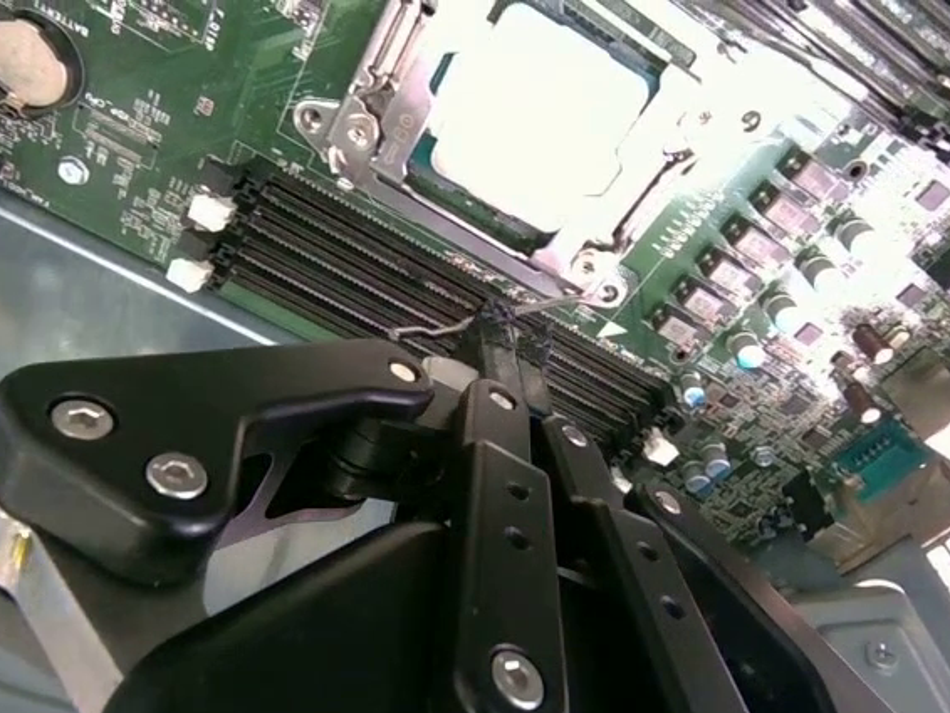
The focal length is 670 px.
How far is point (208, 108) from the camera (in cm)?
16.9
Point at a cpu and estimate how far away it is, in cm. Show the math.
Pixel: (541, 109)
Edge pixels: (485, 200), (586, 40)
Span in the image = sqrt((586 - 485)^2 + (200 - 40)^2) = 189 px
Physical span: about 4.3 cm
Distance from the camera = focal length * physical span / span in the image = 670 * 4.3 / 189 = 15.2 cm
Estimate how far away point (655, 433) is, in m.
0.204
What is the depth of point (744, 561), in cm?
10.9
